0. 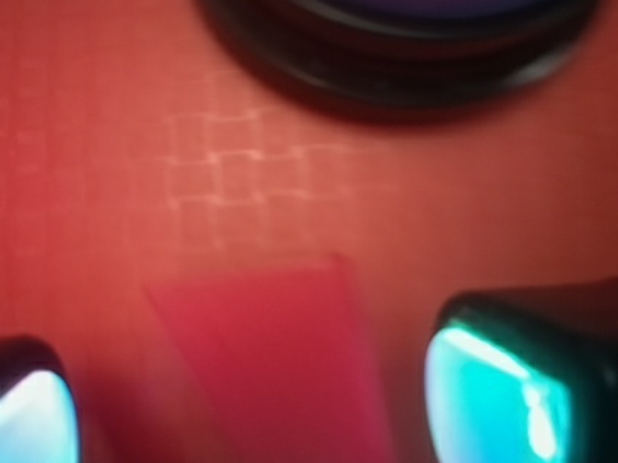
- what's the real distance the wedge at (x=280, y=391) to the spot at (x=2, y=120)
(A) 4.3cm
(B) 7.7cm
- (B) 7.7cm
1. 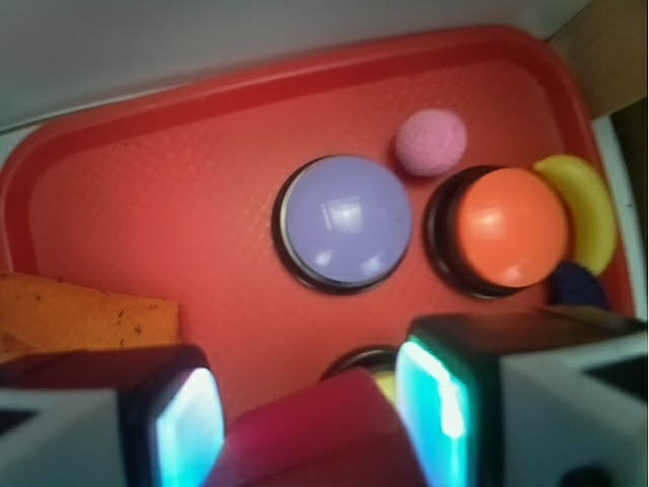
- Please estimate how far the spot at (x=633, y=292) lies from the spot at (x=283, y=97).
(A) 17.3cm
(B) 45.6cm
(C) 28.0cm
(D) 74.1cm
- (C) 28.0cm
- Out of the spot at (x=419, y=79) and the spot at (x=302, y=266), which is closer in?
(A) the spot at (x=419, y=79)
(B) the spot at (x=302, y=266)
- (B) the spot at (x=302, y=266)
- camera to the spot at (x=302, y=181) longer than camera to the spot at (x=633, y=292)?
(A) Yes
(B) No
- (B) No
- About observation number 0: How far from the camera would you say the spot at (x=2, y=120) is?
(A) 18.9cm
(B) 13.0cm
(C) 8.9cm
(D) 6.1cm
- (C) 8.9cm
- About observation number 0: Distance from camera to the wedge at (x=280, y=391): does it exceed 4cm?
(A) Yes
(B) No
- (A) Yes
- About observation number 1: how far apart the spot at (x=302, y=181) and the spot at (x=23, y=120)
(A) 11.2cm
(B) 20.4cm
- (B) 20.4cm
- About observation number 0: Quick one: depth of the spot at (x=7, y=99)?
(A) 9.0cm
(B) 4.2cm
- (A) 9.0cm
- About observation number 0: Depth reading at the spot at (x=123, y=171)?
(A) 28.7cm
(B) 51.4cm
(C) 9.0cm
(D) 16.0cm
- (C) 9.0cm
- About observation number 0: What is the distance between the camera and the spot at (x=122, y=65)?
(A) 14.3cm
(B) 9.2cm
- (B) 9.2cm
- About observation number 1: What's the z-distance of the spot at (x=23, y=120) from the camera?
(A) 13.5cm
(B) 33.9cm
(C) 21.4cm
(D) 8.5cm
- (C) 21.4cm
